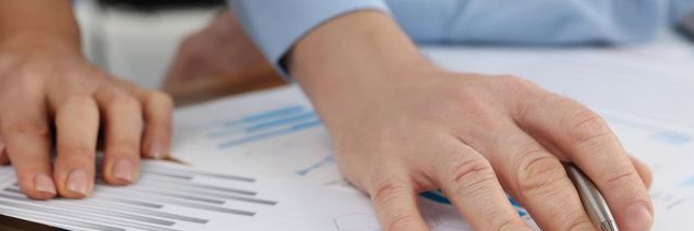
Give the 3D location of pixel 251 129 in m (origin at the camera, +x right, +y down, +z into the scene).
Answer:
(-0.07, 0.01, 0.68)

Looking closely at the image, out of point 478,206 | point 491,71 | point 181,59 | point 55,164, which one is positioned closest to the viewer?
point 478,206

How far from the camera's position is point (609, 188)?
475mm

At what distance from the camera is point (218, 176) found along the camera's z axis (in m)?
0.58

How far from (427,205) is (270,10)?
0.23 m

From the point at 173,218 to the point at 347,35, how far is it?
21 centimetres

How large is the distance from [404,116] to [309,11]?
15cm

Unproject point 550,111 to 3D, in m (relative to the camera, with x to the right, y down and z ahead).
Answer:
(0.11, 0.00, 0.52)

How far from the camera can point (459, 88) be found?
1.84 feet

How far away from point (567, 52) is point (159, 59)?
190cm

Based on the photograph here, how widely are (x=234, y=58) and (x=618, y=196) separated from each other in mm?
581

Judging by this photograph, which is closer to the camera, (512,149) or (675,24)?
(512,149)

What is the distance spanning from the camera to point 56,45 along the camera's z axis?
695 mm

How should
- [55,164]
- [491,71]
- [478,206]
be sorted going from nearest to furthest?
[478,206]
[55,164]
[491,71]

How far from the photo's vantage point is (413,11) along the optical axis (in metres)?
0.94

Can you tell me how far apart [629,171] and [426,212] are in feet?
0.37

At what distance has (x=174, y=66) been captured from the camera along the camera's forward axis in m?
1.02

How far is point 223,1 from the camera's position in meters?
2.31

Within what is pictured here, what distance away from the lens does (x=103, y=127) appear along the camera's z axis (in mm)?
627

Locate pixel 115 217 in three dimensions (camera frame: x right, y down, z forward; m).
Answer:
(-0.12, 0.05, 0.51)

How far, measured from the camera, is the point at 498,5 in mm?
939

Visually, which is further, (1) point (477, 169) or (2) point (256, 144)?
(2) point (256, 144)

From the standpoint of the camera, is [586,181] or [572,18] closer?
[586,181]
